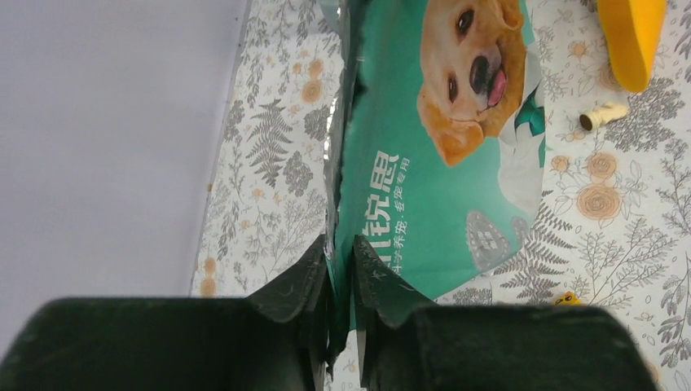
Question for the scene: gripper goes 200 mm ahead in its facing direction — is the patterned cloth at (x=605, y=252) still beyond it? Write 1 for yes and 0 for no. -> 0
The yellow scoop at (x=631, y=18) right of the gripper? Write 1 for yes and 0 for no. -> 1
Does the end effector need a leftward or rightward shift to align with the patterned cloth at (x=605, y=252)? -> right
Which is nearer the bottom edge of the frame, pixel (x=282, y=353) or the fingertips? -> pixel (x=282, y=353)
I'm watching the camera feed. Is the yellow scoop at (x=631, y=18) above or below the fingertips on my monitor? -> above
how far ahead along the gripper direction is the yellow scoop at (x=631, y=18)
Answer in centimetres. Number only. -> 27.5
